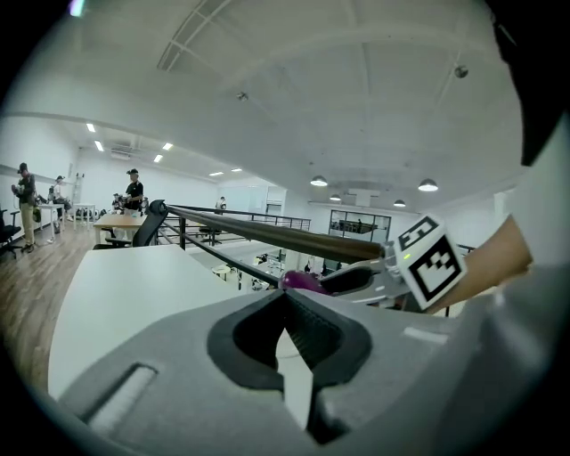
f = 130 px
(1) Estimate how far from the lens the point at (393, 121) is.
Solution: ~207.8 cm
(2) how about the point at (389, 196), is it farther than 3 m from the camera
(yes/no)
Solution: yes
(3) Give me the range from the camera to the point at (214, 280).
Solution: ~53.5 cm
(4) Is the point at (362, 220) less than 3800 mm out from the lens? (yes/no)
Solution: no
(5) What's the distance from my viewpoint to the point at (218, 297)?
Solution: ~43.2 cm
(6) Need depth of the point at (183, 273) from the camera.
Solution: ~51.2 cm
